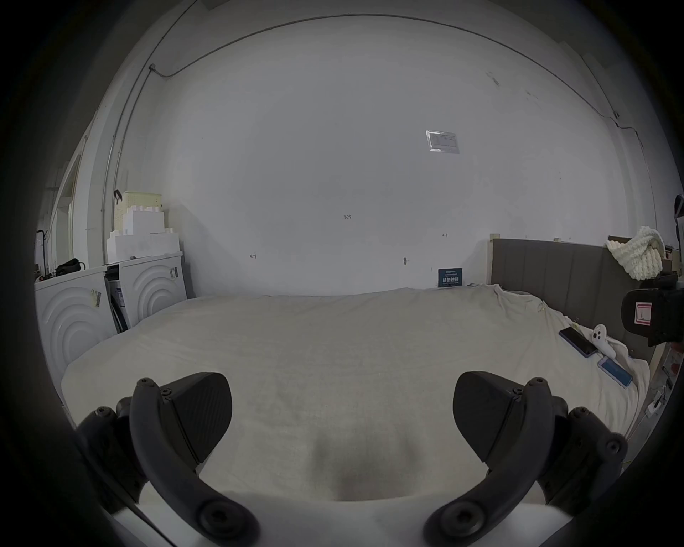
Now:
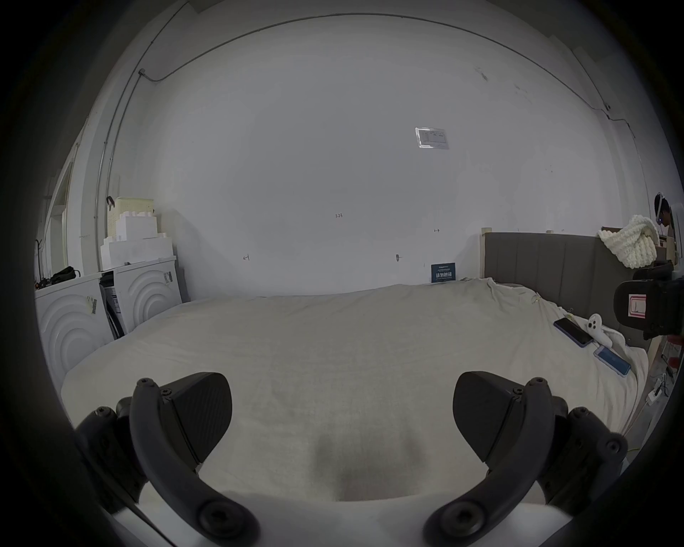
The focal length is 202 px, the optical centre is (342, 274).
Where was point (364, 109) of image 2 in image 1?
[375, 111]
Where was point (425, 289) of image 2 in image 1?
[431, 293]
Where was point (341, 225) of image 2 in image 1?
[349, 227]
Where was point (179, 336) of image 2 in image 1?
[183, 333]
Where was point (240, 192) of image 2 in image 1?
[248, 190]
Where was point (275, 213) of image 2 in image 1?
[283, 212]
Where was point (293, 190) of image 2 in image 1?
[302, 190]
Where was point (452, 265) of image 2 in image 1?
[459, 270]
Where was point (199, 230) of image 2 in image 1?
[206, 227]
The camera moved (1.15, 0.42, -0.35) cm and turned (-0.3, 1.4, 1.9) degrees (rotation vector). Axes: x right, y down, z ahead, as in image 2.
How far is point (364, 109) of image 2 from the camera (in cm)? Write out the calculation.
Same point in image 1: (375, 111)
Lens distortion: too large to triangulate
Estimated depth ≈ 103.6 cm
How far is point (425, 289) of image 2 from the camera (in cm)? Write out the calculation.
Same point in image 1: (431, 293)
Lens distortion: small
Corrected for the turn = (431, 293) rotated by (0.3, -1.4, -1.9) degrees = (426, 289)
Disparity in x = 426 − 425 = 1 px, too small to triangulate
Estimated depth ≈ 105.0 cm
